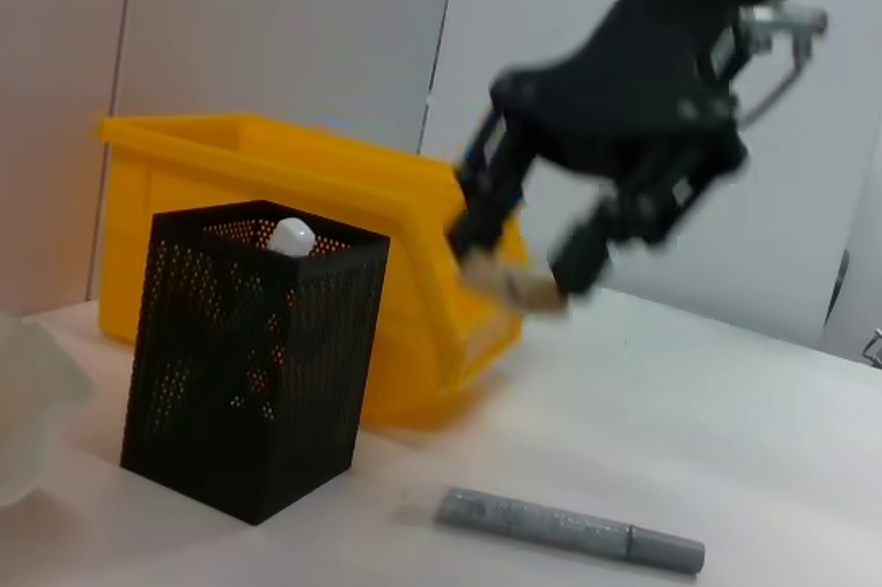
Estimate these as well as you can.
Need the pen holder's length. I need it in mm. Reply in plain English.
=> Tip to tip, the pen holder measures about 137 mm.
The pen holder width? I need it in mm. Reply in plain English.
=> The width across the pen holder works out to 97 mm.
Give me the range from the camera to the pen holder. I need it in mm. Reply in plain English.
=> Relative to the camera, the pen holder sits at a depth of 383 mm.
